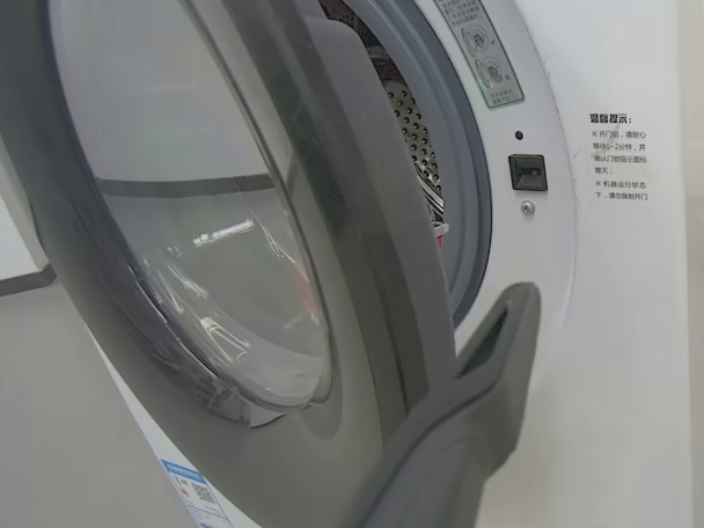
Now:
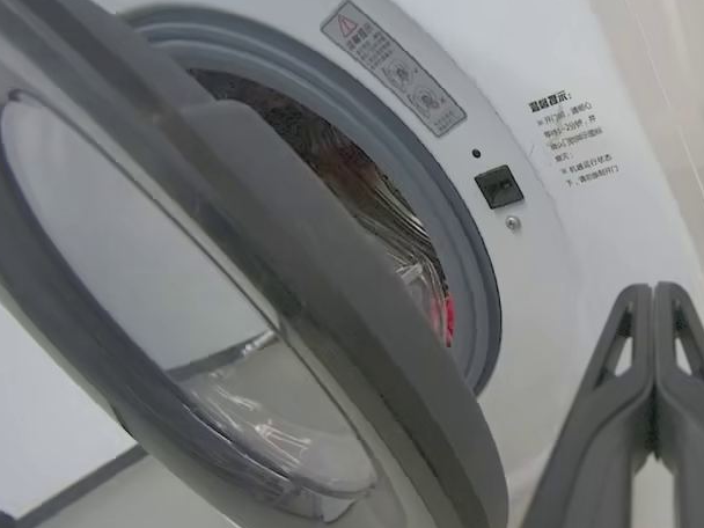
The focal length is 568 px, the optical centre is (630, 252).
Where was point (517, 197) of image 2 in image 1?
[540, 187]
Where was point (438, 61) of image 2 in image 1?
[517, 43]
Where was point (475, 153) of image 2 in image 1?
[518, 134]
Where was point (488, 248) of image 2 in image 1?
[493, 221]
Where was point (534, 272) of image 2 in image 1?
[529, 258]
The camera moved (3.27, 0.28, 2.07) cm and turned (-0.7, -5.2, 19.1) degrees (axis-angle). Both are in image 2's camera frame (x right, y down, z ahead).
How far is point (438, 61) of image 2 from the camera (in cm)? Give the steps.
Same point in image 1: (517, 43)
Lens distortion: small
Corrected for the turn = (517, 43) rotated by (0.7, 5.2, -19.1) degrees = (507, 79)
Parallax in x = 507 − 438 = 69 px
Pixels from centre = 507 − 630 = -123 px
Depth = (focal length × move right − pixels from centre × move ahead) / parallax = (568 × 3.27 − (-123) × 2.07) / 69 = (1857.36 − (-254.61)) / 69 = 2111.97 / 69 = 30.6 cm
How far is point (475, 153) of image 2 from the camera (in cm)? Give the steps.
Same point in image 1: (518, 134)
Lens distortion: small
Corrected for the turn = (518, 134) rotated by (0.7, 5.2, -19.1) degrees = (537, 163)
Parallax in x = 537 − 475 = 62 px
Pixels from centre = 537 − 630 = -93 px
Depth = (focal length × move right − pixels from centre × move ahead) / parallax = (568 × 3.27 − (-93) × 2.07) / 62 = (1857.36 − (-192.51)) / 62 = 2049.87 / 62 = 33.1 cm
